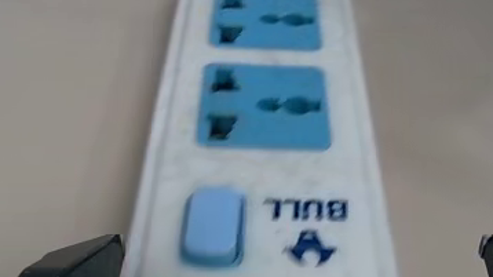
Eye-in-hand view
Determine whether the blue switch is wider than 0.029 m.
no
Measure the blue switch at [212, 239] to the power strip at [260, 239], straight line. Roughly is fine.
approx. 0.01 m
